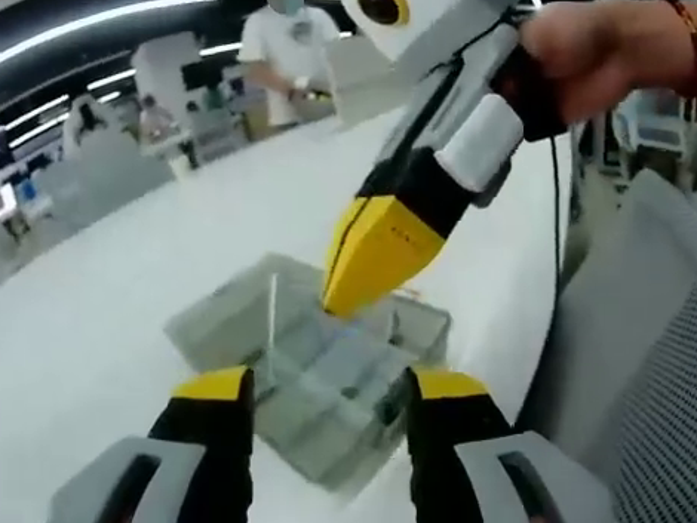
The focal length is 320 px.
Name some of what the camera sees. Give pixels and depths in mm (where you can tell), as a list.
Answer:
- clear fixture box [310,371]
- white worktop [73,348]: 322 mm
- thin divider [273,300]

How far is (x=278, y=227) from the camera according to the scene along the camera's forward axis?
0.537m

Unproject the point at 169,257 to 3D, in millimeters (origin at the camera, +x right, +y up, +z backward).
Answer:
(-325, 3, -512)

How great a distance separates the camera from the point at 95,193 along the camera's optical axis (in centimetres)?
90.2

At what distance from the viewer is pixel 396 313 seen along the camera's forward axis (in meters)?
0.278

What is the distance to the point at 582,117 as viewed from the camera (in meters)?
0.133

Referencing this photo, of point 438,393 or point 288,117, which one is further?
point 288,117

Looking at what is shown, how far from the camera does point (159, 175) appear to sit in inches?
44.40

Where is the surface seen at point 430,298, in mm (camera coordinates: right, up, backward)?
(90, -41, -334)

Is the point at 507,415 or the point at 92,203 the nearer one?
the point at 507,415

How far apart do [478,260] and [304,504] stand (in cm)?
32.4

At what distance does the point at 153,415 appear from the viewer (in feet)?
0.793

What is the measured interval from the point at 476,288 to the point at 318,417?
0.215 m

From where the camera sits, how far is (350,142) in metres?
0.966

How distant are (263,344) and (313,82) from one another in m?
1.578

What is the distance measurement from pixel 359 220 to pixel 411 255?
24 millimetres

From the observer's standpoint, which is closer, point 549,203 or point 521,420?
point 521,420

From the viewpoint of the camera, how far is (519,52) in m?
0.095
